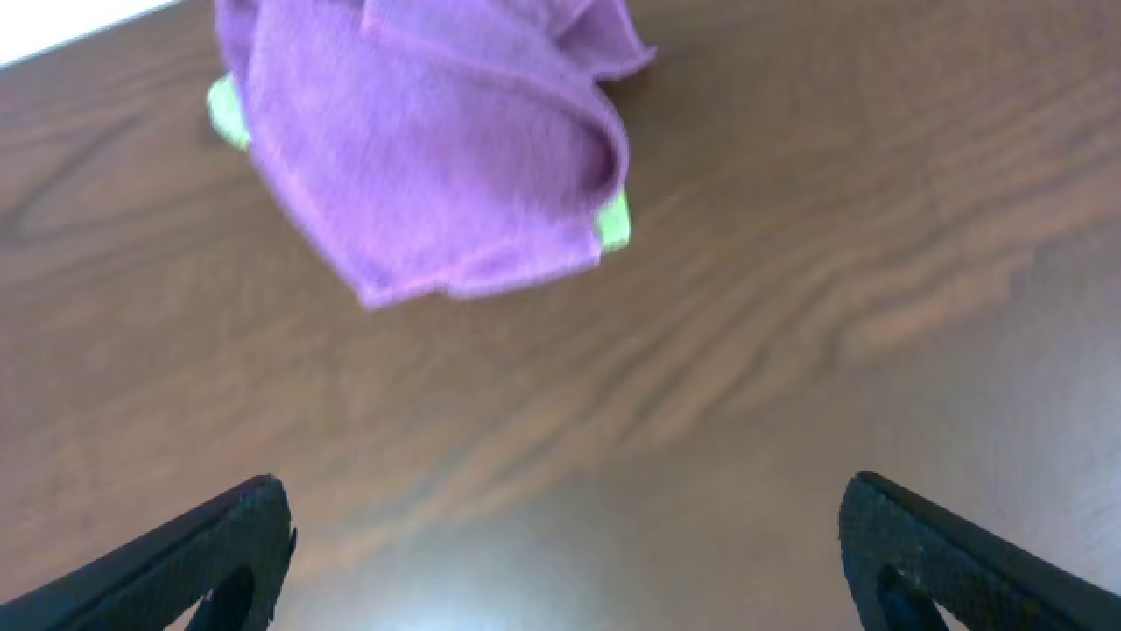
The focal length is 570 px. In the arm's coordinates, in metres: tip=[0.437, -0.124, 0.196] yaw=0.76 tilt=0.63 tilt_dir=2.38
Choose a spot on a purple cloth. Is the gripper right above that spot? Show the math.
Purple cloth: pixel (433, 121)
Where the gripper would land: (572, 457)
Error right in the image ≈ -0.060 m
Error up in the image ≈ 0.147 m
Image right, in the arm's axes = (cos(yaw), sin(yaw)) = (cos(0.76), sin(0.76)) = (0.725, 0.689)
Image up, in the arm's axes = (-sin(yaw), cos(yaw)) = (-0.689, 0.725)
Move = error right × image right + error up × image up = -0.060 × (0.725, 0.689) + 0.147 × (-0.689, 0.725) = (-0.145, 0.065) m
Goal = tip + move = (0.437, -0.124) + (-0.145, 0.065) = (0.292, -0.059) m
Distance to move = √((-0.145)² + 0.065²) = 0.159 m
Lined up (within 0.02 m)? 0.159 ≥ 0.02, so no
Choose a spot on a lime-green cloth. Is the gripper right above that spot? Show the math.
Lime-green cloth: pixel (613, 233)
Where the gripper would land: (572, 457)
Error right in the image ≈ 0.023 m
Error up in the image ≈ 0.115 m
Image right, in the arm's axes = (cos(yaw), sin(yaw)) = (cos(0.76), sin(0.76)) = (0.725, 0.689)
Image up, in the arm's axes = (-sin(yaw), cos(yaw)) = (-0.689, 0.725)
Move = error right × image right + error up × image up = 0.023 × (0.725, 0.689) + 0.115 × (-0.689, 0.725) = (-0.063, 0.099) m
Goal = tip + move = (0.437, -0.124) + (-0.063, 0.099) = (0.374, -0.025) m
Distance to move = √((-0.063)² + 0.099²) = 0.117 m
Lined up (within 0.02 m)? 0.117 ≥ 0.02, so no
